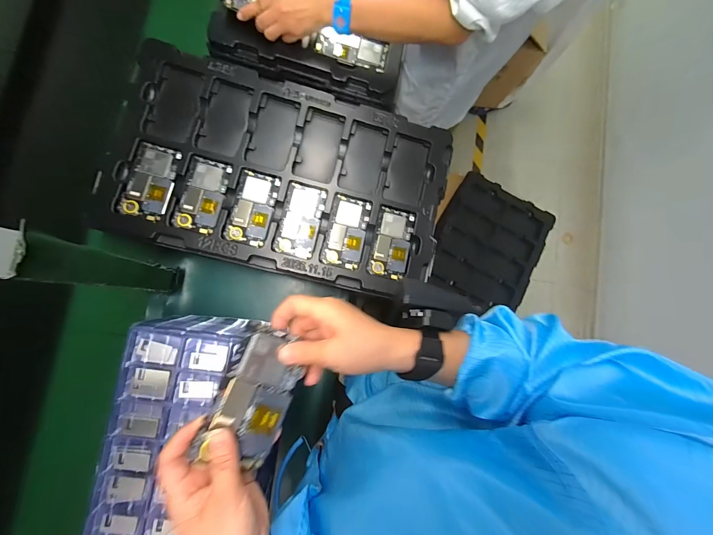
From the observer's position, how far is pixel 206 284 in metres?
0.555

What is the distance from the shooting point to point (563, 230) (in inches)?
59.04

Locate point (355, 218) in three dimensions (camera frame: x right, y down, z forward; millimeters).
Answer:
(-2, -89, 542)

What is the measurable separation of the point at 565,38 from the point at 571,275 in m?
1.020

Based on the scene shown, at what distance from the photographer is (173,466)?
9.61 inches

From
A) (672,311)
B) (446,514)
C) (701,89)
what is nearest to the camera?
(446,514)

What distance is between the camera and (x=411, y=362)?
0.265 meters

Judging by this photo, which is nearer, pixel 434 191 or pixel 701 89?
pixel 434 191

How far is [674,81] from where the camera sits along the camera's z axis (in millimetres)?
1423

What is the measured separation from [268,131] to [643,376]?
61.0 cm

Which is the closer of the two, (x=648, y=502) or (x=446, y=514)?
(x=648, y=502)

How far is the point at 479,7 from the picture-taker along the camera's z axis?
1.339 ft

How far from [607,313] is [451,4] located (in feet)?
4.840

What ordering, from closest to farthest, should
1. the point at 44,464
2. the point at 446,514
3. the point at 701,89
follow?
the point at 446,514
the point at 44,464
the point at 701,89

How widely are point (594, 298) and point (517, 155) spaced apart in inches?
31.07

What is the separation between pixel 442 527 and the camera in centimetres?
17.3

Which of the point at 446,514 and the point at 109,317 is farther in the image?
the point at 109,317

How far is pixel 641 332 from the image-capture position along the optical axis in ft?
3.846

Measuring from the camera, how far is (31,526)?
51.1 centimetres

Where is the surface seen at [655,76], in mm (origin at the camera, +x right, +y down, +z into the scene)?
(1486, -947, 1488)

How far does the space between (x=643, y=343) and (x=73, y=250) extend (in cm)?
167.2

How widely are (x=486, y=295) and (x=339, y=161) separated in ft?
2.197

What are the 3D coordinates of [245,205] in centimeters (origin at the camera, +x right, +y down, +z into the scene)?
(-19.1, -10.7, 51.4)
